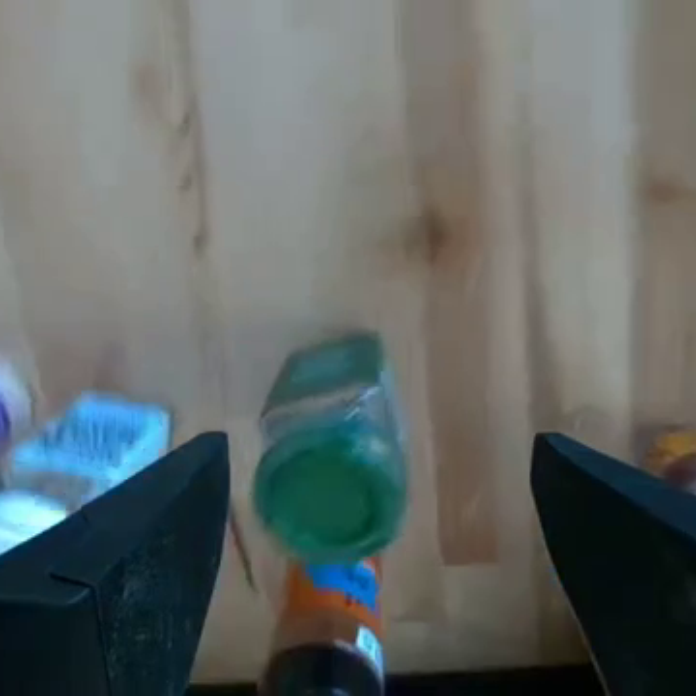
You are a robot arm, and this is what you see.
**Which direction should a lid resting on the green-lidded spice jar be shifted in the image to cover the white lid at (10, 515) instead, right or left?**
left

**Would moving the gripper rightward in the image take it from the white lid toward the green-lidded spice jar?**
yes

